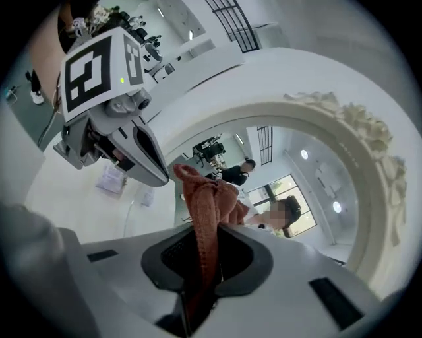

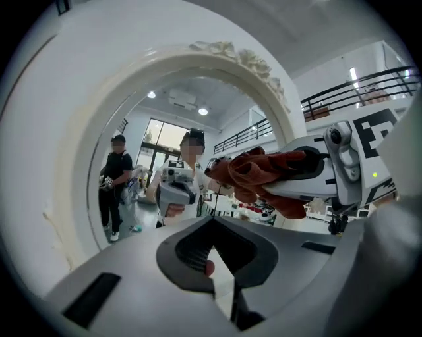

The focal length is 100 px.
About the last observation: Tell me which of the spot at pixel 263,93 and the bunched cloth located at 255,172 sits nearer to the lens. The bunched cloth located at 255,172
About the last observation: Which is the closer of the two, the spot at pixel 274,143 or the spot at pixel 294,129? The spot at pixel 294,129
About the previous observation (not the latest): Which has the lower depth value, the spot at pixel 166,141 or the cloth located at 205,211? The cloth located at 205,211
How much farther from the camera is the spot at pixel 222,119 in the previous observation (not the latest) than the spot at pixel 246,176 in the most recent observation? 126 millimeters
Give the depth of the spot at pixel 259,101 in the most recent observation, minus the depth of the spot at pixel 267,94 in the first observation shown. 62 millimeters
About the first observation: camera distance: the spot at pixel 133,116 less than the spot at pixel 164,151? Yes
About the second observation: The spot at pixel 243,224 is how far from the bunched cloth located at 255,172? Around 54 millimeters
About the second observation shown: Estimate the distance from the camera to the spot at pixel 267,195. Around 139 millimeters
